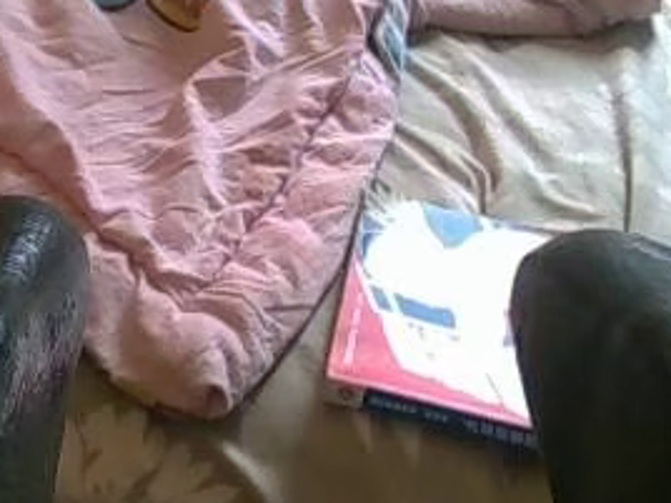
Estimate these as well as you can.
Give me the depth of the spot at (316, 444). Answer in centimeters. Answer in a sentence. Answer: From the viewpoint of this photo, the spot at (316, 444) is 43.8 cm away.
Measure the straight-line distance from the spot at (436, 141) to the spot at (316, 444). Answer in centimeters. Answer in a sentence. Answer: The direct distance between the spot at (436, 141) and the spot at (316, 444) works out to 26.0 cm.
Which one is deeper in the image, the spot at (544, 356) or the spot at (509, 73)? Answer in a sentence. Answer: Of the spot at (509, 73) and the spot at (544, 356), the more remote from the camera is the spot at (509, 73).
Could you tell me how far apart the spot at (544, 356) and the spot at (51, 381) really are? Answer in centimeters. Answer in a sentence. Answer: The 3D distance between the spot at (544, 356) and the spot at (51, 381) comes to 4.6 cm.
Is the spot at (436, 141) more in the foreground than the spot at (229, 228)? Answer: No
Guess how far the spot at (51, 381) is from the lens. Answer in centimeters. Answer in a sentence. Answer: The photo places the spot at (51, 381) at a depth of 8.4 cm.
From the camera, how far is the spot at (539, 361)? Answer in centimeters. Answer in a sentence. Answer: Seen from the camera, the spot at (539, 361) lies at a depth of 10.0 cm.
distance the spot at (229, 228) and the spot at (539, 361)
Answer in centimeters. Answer in a sentence. Answer: As the crow flies, the spot at (229, 228) to the spot at (539, 361) is 41.0 cm.
